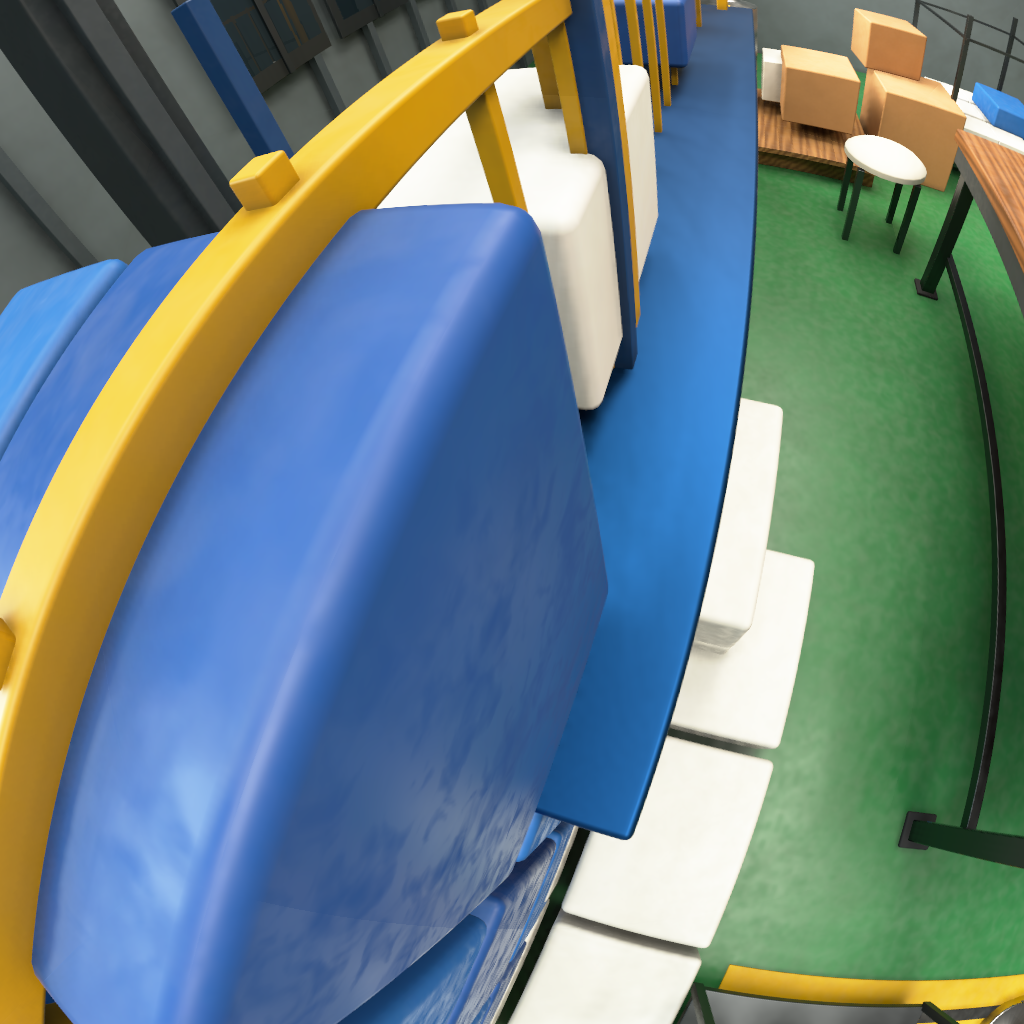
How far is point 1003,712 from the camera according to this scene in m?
1.156

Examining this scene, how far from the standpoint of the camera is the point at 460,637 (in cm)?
18.5

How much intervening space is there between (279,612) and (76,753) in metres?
0.090

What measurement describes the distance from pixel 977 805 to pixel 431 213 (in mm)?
1750

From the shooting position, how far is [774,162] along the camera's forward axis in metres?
2.455

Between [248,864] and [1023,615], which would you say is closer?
[248,864]

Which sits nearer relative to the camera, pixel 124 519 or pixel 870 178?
pixel 124 519

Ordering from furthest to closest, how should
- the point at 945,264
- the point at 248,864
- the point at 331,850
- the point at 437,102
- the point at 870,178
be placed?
the point at 870,178, the point at 945,264, the point at 437,102, the point at 331,850, the point at 248,864

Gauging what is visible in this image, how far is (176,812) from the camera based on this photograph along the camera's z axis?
9.7 centimetres

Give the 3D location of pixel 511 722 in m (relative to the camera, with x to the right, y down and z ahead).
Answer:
(0.000, 0.120, 0.286)

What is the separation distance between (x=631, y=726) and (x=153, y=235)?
134.9cm

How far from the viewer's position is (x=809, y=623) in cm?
148.2

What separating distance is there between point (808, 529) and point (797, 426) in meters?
0.417

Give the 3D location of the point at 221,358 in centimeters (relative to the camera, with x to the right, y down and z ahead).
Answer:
(-9.3, -4.9, 14.8)

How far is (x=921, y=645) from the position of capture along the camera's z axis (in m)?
1.346

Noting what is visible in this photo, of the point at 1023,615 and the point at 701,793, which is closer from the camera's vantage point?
the point at 701,793

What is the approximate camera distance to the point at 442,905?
245 mm

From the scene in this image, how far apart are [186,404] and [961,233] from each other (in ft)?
12.062

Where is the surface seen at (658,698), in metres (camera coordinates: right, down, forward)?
(0.163, 0.208, 0.552)

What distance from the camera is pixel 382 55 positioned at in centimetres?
222.0

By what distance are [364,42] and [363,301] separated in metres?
3.388

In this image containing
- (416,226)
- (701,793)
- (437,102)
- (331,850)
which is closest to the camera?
(331,850)

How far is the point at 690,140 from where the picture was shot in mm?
1005
